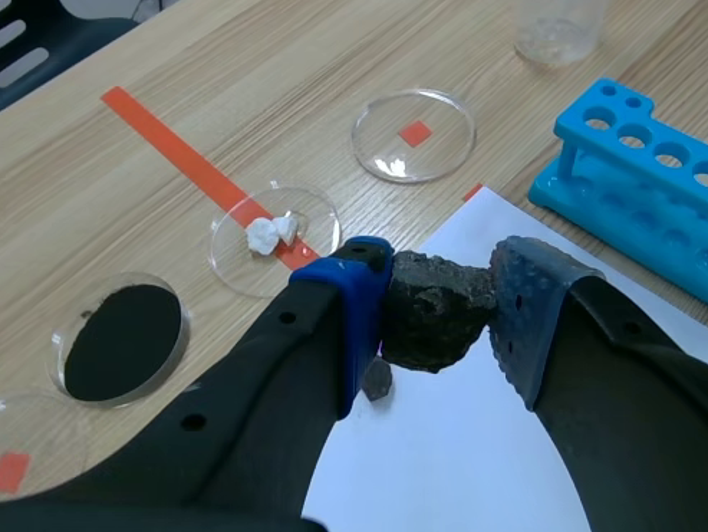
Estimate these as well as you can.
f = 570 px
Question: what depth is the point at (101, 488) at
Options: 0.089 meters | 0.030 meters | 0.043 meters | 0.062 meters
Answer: 0.062 meters

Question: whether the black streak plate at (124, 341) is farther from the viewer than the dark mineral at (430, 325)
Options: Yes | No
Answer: Yes

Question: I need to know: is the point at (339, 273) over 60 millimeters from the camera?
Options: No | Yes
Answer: Yes

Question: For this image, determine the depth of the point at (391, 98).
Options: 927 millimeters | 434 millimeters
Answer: 434 millimeters

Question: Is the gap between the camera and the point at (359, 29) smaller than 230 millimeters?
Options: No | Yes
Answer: No

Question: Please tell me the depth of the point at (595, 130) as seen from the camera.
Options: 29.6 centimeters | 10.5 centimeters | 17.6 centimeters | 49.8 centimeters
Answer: 29.6 centimeters

